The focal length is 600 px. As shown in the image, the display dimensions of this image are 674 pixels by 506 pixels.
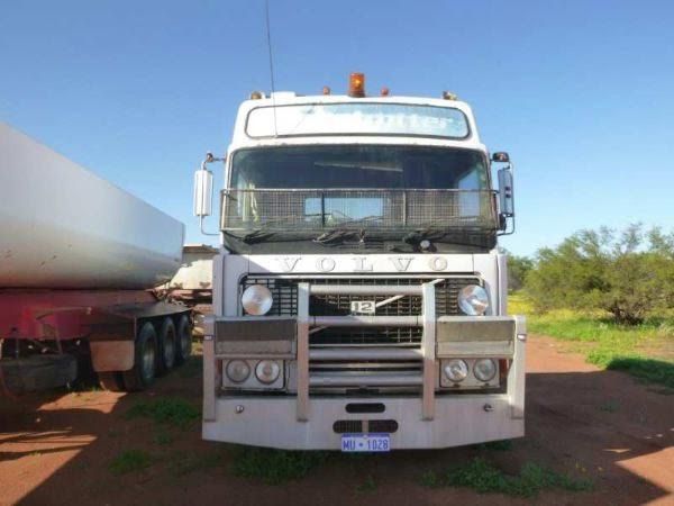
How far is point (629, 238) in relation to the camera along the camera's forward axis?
19.1 meters

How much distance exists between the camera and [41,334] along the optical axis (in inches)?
254

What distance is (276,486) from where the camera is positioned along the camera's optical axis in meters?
4.75

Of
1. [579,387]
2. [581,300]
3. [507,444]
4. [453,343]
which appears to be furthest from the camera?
[581,300]

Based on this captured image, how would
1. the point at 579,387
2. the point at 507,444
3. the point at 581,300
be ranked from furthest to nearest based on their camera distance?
the point at 581,300, the point at 579,387, the point at 507,444

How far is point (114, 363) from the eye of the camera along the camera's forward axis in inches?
312

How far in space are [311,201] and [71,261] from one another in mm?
3338

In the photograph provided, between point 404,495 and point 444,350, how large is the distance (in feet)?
3.77

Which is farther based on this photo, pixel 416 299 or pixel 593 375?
pixel 593 375

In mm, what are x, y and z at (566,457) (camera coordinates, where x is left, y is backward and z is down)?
(-2132, -5551, 1892)

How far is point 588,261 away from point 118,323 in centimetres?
1655

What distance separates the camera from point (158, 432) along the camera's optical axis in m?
6.44

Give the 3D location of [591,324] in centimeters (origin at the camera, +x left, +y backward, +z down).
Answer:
(-843, -1983, 236)

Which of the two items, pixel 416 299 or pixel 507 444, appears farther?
pixel 507 444

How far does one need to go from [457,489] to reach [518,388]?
931 millimetres

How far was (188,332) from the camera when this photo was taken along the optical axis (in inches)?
489

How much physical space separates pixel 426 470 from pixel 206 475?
1854 mm

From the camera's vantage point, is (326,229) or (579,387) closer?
(326,229)

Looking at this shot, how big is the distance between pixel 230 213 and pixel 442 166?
1.94 m

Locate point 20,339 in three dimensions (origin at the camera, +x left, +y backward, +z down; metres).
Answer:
(3.40, -6.43, 0.92)

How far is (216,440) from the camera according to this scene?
14.5 ft

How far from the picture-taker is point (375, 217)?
16.6 feet

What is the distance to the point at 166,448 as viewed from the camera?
19.2ft
